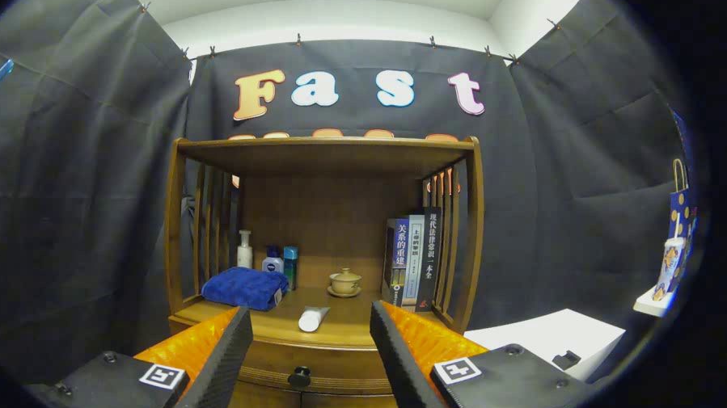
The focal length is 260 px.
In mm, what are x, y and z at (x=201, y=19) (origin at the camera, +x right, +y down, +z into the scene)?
(-1445, -2121, 1605)

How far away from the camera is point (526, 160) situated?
1.566 metres

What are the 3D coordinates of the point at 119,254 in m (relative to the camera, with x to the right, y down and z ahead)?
(-0.985, 0.250, 0.727)

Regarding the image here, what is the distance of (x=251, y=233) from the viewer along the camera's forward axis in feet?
2.523

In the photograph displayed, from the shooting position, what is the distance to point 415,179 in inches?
30.60

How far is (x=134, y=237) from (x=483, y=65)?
2.552 m

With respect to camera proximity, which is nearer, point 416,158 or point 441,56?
point 416,158

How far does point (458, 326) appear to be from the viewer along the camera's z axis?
410mm

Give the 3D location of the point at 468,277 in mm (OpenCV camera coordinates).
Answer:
(190, 145, 426)

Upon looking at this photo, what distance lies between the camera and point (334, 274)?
0.723 meters

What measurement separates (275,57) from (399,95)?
0.993 metres

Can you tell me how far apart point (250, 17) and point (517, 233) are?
2882 millimetres

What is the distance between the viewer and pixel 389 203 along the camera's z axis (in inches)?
30.57

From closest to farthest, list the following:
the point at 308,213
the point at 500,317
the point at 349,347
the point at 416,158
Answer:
1. the point at 349,347
2. the point at 416,158
3. the point at 308,213
4. the point at 500,317

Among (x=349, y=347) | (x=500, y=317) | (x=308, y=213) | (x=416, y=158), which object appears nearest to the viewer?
(x=349, y=347)

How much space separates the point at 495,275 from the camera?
1509 mm

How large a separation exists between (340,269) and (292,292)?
0.164 m

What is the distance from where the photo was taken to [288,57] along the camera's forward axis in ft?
5.386

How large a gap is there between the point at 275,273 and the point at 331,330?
25.3cm

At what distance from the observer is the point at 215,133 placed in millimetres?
1591

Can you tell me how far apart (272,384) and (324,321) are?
19.6 cm

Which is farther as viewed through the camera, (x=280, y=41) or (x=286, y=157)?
(x=280, y=41)

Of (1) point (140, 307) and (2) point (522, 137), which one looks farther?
(2) point (522, 137)
